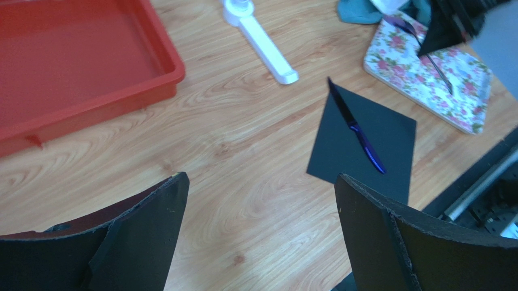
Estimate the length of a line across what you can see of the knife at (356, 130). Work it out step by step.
True size ≈ 20.0 cm
Edges: (328, 83), (382, 173)
Size in the image = √((382 - 328)² + (173 - 83)²) = 105 px
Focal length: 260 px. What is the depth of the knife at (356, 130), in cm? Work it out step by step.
Depth = focal length · true size / size in the image = 260 · 20.0 / 105 = 49.5 cm
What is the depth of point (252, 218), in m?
0.41
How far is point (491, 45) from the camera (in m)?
0.65
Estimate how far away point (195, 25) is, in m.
0.50
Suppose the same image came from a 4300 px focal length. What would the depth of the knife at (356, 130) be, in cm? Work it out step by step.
Depth = focal length · true size / size in the image = 4300 · 20.0 / 105 = 819.0 cm
